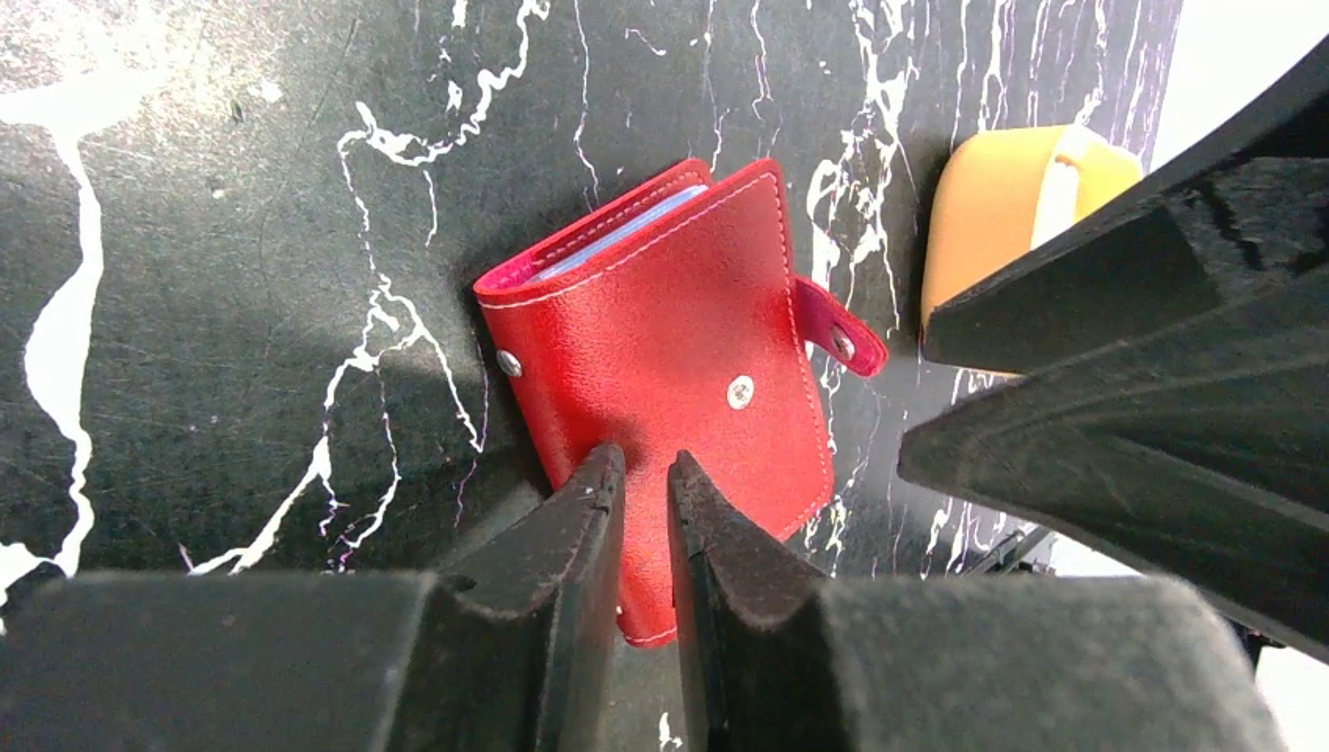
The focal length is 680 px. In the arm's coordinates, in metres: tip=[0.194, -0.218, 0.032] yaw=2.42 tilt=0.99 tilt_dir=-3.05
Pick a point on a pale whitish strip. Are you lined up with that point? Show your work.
Pale whitish strip: at (80, 105)
Going straight down, the gripper lands at: (633, 460)
Gap right in the picture ≈ -0.086 m
Gap up in the picture ≈ 0.066 m
Picture right, in the arm's axes = (cos(yaw), sin(yaw)) = (cos(2.42), sin(2.42)) = (-0.751, 0.661)
Picture up, in the arm's axes = (-sin(yaw), cos(yaw)) = (-0.661, -0.751)
Move = gap right × picture right + gap up × picture up = -0.086 × (-0.751, 0.661) + 0.066 × (-0.661, -0.751) = (0.021, -0.106) m
New position = tip + move = (0.194, -0.218) + (0.021, -0.106) = (0.215, -0.324) m
Distance to move = √(0.021² + (-0.106)²) = 0.108 m
Lined up (within 0.02 m)? 0.108 ≥ 0.02, so no
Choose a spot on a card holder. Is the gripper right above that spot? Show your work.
Card holder: at (652, 337)
Going straight down, the gripper lands at: (633, 460)
Gap right in the picture ≈ 0.003 m
Gap up in the picture ≈ 0.027 m
Picture right, in the arm's axes = (cos(yaw), sin(yaw)) = (cos(2.42), sin(2.42)) = (-0.751, 0.661)
Picture up, in the arm's axes = (-sin(yaw), cos(yaw)) = (-0.661, -0.751)
Move = gap right × picture right + gap up × picture up = 0.003 × (-0.751, 0.661) + 0.027 × (-0.661, -0.751) = (-0.020, -0.018) m
New position = tip + move = (0.194, -0.218) + (-0.020, -0.018) = (0.174, -0.236) m
Distance to move = √((-0.020)² + (-0.018)²) = 0.027 m
Lined up (within 0.02 m)? 0.027 ≥ 0.02, so no
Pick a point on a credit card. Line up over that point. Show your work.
Credit card: at (574, 262)
Going straight down, the gripper lands at: (633, 460)
Gap right in the picture ≈ -0.011 m
Gap up in the picture ≈ 0.043 m
Picture right, in the arm's axes = (cos(yaw), sin(yaw)) = (cos(2.42), sin(2.42)) = (-0.751, 0.661)
Picture up, in the arm's axes = (-sin(yaw), cos(yaw)) = (-0.661, -0.751)
Move = gap right × picture right + gap up × picture up = -0.011 × (-0.751, 0.661) + 0.043 × (-0.661, -0.751) = (-0.020, -0.040) m
New position = tip + move = (0.194, -0.218) + (-0.020, -0.040) = (0.174, -0.258) m
Distance to move = √((-0.020)² + (-0.040)²) = 0.045 m
Lined up before moving (within 0.02 m)? 0.045 ≥ 0.02, so no
